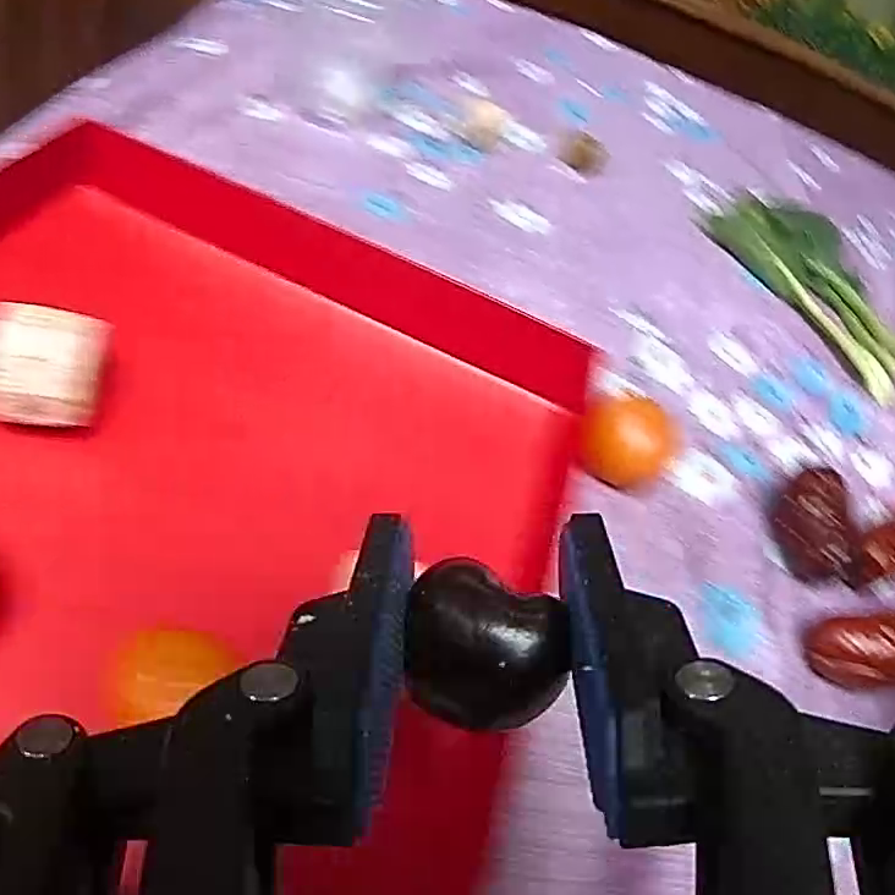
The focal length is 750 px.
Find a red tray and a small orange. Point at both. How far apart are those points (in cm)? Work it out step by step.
Red tray: pixel (295, 379), depth ≈ 25.5 cm
Small orange: pixel (627, 434), depth ≈ 25.9 cm
Gap across the image ≈ 11.7 cm
Depth gap = 25.9 - 25.5 = 0.4 cm
Total distance = √(gap across the image² + depth gap²) = √(11.7² + 0.4²) = 11.7 cm
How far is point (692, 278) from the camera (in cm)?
40.8
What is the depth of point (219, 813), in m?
0.057
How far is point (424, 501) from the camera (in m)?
0.237
